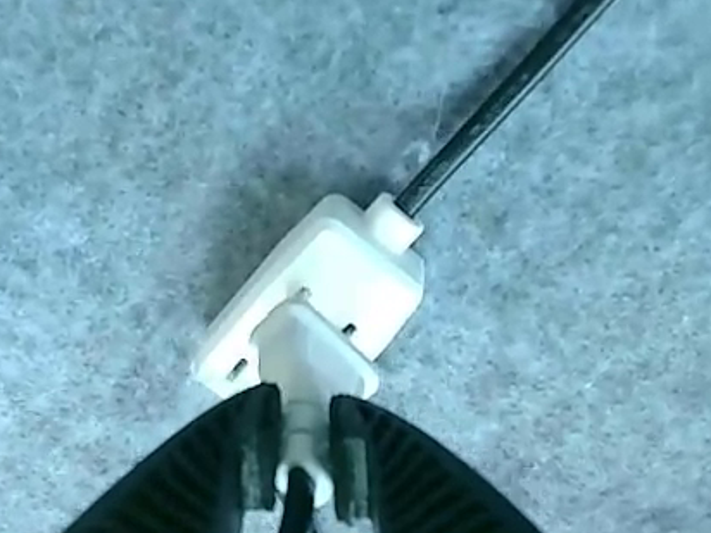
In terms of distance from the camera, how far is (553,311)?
17.2 cm

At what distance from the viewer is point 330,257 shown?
6.04 inches

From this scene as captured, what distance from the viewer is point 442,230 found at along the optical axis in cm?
16.6

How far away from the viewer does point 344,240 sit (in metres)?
0.152

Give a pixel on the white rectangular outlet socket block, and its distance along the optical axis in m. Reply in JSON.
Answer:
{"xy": [318, 276], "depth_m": 0.156}

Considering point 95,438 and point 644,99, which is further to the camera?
point 95,438

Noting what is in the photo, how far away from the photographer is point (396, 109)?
156mm

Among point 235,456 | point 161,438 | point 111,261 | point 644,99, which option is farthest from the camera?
point 161,438

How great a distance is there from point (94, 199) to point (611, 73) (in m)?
0.111

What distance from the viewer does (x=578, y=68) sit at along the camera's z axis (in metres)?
0.149

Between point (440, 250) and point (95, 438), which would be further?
point (95, 438)

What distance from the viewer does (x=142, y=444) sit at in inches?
7.91

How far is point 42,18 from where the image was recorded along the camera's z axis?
0.154 m

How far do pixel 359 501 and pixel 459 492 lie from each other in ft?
0.057

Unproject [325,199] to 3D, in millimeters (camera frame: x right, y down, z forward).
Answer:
(-6, -14, 161)

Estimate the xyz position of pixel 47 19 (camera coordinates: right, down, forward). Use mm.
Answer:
(-61, -49, 154)

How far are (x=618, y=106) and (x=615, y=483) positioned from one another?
9.4cm

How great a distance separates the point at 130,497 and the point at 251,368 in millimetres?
72

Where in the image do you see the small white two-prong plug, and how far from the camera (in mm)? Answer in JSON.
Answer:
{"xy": [302, 349], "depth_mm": 142}
